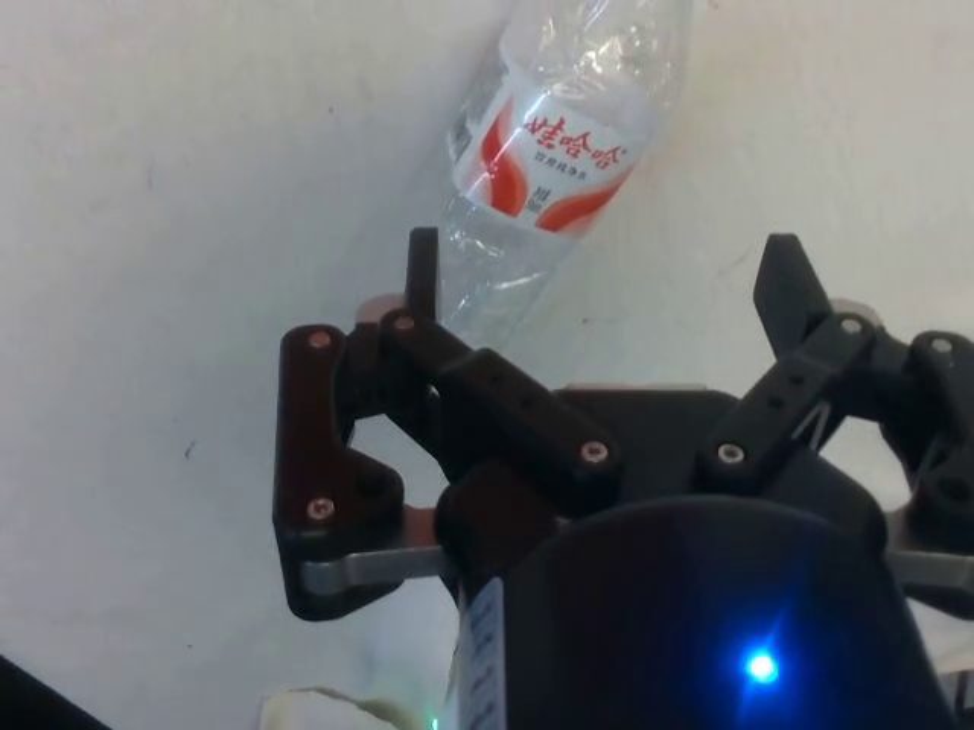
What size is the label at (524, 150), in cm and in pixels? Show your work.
Physical size ≈ 6.3 cm
Edge pixels: (462, 108), (604, 204)
Size in pixels = √((604 - 462)² + (204 - 108)²) = 171 px
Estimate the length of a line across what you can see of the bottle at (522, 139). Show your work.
Physical size ≈ 6.5 cm
Edge pixels: (462, 105), (615, 191)
Size in pixels = √((615 - 462)² + (191 - 105)²) = 176 px
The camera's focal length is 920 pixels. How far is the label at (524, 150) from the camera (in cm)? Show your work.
Depth = focal length × physical size / size in pixels = 920 × 6.3 / 171 = 33.9 cm
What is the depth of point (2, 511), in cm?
52.7
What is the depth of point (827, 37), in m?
0.359
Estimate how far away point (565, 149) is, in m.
0.316
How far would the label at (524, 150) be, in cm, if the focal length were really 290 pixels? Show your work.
Depth = focal length × physical size / size in pixels = 290 × 6.3 / 171 = 10.7 cm
